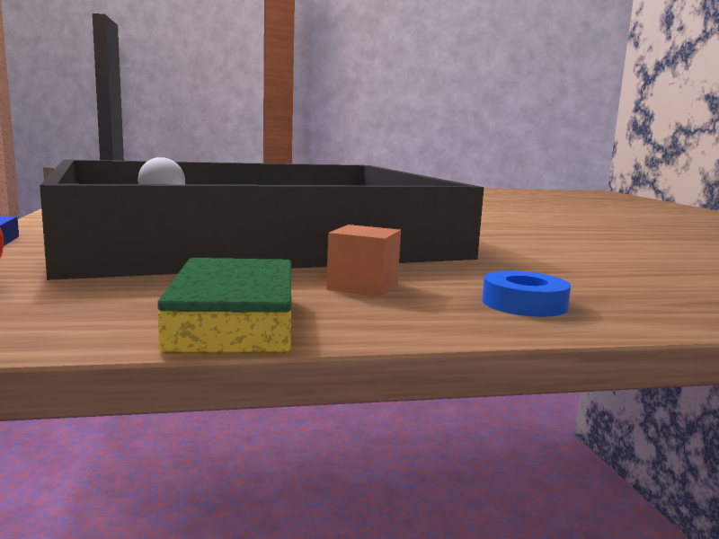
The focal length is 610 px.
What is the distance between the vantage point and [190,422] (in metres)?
1.649

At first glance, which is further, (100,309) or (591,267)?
(591,267)

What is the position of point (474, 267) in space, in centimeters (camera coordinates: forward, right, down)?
(59.7, 11.2, -0.2)

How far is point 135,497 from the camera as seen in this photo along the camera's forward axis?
1316 millimetres

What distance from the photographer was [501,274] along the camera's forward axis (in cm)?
48.8

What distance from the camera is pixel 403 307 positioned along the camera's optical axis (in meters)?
0.452

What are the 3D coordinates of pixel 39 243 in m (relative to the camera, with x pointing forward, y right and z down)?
(0.616, -0.323, -0.026)

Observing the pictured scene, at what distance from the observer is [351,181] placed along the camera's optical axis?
870mm

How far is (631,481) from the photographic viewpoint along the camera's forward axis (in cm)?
143.9

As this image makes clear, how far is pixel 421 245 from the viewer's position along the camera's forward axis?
60.5 centimetres

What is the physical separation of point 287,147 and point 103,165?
1843 mm

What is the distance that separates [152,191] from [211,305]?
20.1 cm

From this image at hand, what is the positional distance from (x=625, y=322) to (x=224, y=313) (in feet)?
0.940

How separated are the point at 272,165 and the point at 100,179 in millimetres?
216

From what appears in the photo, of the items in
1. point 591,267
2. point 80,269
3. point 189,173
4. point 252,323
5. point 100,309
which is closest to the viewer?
point 252,323

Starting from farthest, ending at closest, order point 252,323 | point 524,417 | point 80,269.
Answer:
point 524,417
point 80,269
point 252,323

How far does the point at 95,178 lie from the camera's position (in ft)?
2.441

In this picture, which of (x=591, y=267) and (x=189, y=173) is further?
(x=189, y=173)

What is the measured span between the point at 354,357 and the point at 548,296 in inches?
6.63

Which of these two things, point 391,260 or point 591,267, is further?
point 591,267

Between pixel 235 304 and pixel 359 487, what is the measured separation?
1.153 meters

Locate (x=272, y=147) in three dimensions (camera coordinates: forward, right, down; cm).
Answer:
(253.5, -36.0, -50.6)

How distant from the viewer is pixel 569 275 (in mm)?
581
